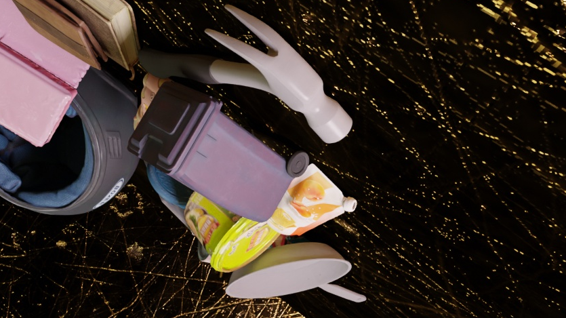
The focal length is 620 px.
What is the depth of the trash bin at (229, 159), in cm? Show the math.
Edges: (145, 111), (284, 194)
Physical size ≈ 16.2 cm
Size in pixels = sqrt((284 - 145)^2 + (194 - 111)^2) = 162 px
Distance from the camera = focal length * physical size / size in pixels = 620 * 16.2 / 162 = 62.0 cm
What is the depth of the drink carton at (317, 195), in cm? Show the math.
Edges: (329, 179), (282, 234)
Physical size ≈ 8.3 cm
Size in pixels = sqrt((329 - 282)^2 + (234 - 179)^2) = 72 px
Distance from the camera = focal length * physical size / size in pixels = 620 * 8.3 / 72 = 71.5 cm
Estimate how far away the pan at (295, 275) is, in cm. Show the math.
Edges: (225, 292), (364, 296)
Physical size ≈ 23.4 cm
Size in pixels = sqrt((364 - 225)^2 + (296 - 292)^2) = 139 px
Distance from the camera = focal length * physical size / size in pixels = 620 * 23.4 / 139 = 104.4 cm
